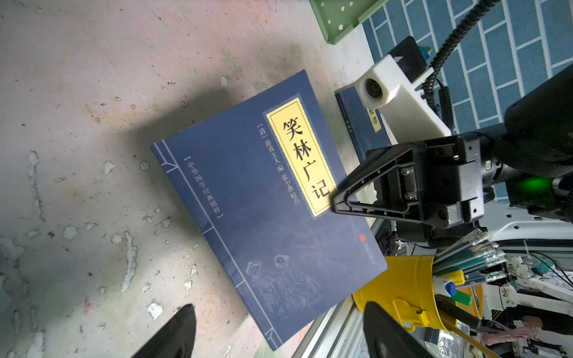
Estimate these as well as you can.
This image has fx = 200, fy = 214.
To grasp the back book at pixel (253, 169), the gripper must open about 111 mm.
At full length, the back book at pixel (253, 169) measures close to 176 mm.
